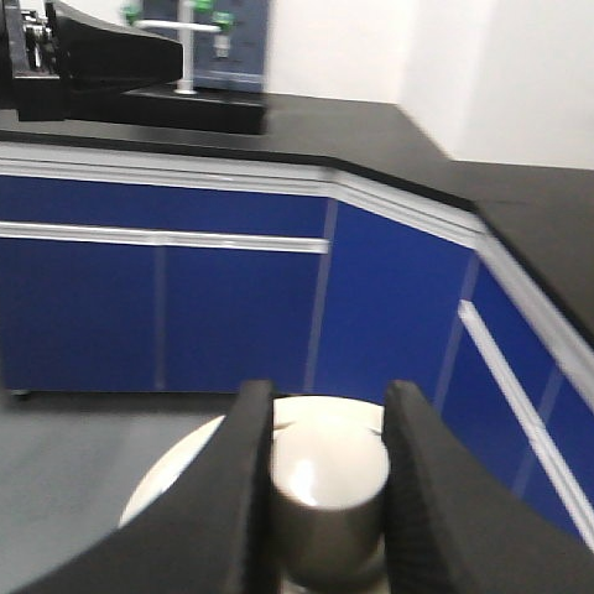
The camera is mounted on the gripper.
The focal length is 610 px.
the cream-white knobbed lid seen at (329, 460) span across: 1.9 centimeters
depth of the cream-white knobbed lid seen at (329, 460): 9.7 centimeters
